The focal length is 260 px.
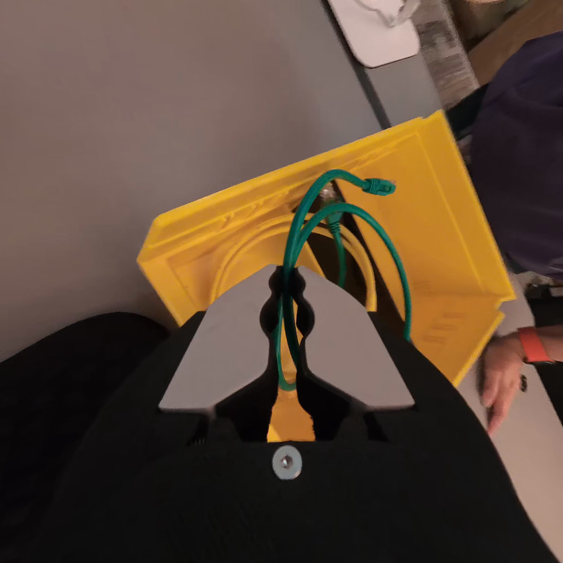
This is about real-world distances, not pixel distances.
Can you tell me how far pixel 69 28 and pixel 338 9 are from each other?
0.315 meters

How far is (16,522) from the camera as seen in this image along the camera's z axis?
0.152 m

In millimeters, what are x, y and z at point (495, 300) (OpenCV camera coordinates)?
(236, 21, 273)

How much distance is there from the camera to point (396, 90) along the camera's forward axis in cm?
38.2

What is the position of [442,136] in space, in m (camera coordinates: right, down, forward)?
(0.159, -0.142, 0.248)

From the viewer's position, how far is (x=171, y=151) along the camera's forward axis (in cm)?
23.2

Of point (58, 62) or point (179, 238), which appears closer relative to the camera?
point (179, 238)

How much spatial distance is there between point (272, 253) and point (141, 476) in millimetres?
223

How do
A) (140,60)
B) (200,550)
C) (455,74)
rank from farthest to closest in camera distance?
1. (455,74)
2. (140,60)
3. (200,550)

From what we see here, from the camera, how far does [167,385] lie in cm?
7.0

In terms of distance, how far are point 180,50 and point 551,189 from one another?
1.512 ft

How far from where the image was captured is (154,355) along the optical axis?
0.261 feet

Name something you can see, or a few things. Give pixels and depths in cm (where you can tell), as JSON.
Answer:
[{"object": "looped green ethernet cord", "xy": [296, 252]}, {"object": "yellow bin", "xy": [449, 241], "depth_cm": 29.1}, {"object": "yellow cord", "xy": [366, 258]}]

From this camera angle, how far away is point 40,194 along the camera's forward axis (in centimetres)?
19.0

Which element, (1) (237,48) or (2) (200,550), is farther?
(1) (237,48)

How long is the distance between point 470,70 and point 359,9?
8.158 feet

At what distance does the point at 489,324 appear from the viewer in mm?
247

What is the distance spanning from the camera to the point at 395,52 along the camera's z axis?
0.383 metres
